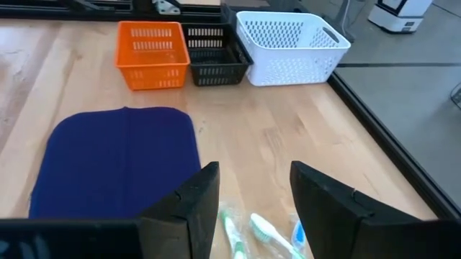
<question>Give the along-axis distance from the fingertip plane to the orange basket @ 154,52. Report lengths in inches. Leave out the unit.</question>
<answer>15.9</answer>
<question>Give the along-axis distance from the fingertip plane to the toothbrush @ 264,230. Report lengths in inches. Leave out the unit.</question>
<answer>3.8</answer>
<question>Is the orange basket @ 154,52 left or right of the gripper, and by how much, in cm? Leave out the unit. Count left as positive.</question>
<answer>+16.9</answer>
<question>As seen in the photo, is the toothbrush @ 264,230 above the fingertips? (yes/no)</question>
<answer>no</answer>
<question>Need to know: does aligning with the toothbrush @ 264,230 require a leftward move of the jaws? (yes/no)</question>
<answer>no</answer>
